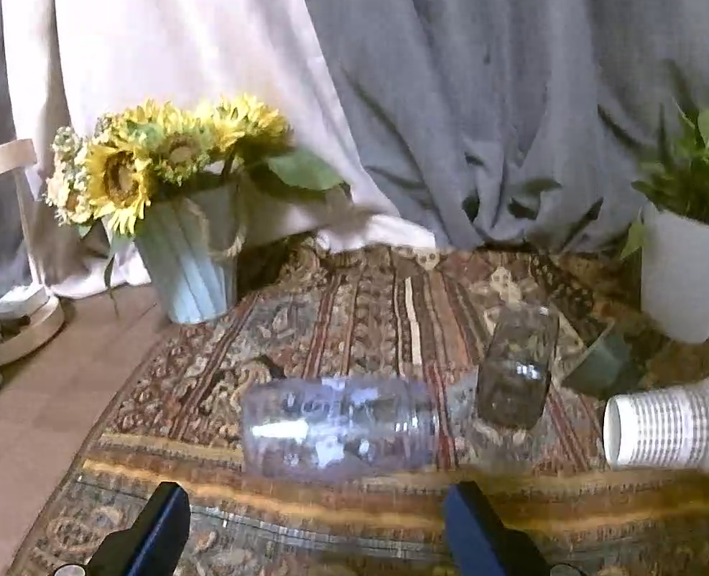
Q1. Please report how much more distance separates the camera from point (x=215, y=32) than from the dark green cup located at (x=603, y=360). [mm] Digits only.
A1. 170

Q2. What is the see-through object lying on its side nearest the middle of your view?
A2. It looks like a clear plastic bottle or jar.

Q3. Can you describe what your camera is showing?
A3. I see a patterned rug with clear containers and cups on it, a bucket of sunflowers on the left, a potted plant on the right, and curtains behind.

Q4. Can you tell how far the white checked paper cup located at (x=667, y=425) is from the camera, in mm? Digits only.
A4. 242

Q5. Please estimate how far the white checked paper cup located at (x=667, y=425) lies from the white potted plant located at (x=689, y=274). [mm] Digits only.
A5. 249

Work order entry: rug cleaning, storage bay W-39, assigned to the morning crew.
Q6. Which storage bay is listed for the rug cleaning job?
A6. The storage bay listed is W-39.

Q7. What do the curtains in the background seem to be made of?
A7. Some kind of fabric

